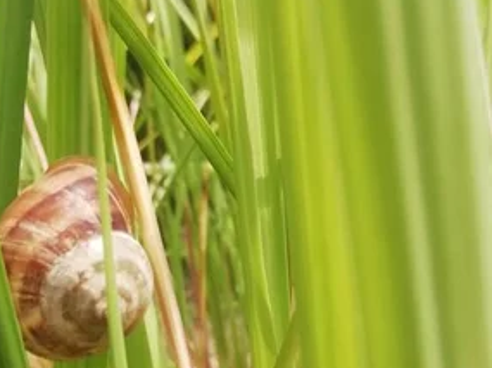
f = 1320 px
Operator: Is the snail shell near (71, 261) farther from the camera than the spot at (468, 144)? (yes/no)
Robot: yes
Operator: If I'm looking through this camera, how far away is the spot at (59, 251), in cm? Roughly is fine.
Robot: Estimated at 21 centimeters.
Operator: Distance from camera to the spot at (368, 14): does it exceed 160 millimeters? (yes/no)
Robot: no
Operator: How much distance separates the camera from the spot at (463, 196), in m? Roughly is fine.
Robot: I'd estimate 0.12 meters.
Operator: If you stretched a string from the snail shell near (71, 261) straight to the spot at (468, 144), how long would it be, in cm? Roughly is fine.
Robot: Around 10 centimeters, point to point.
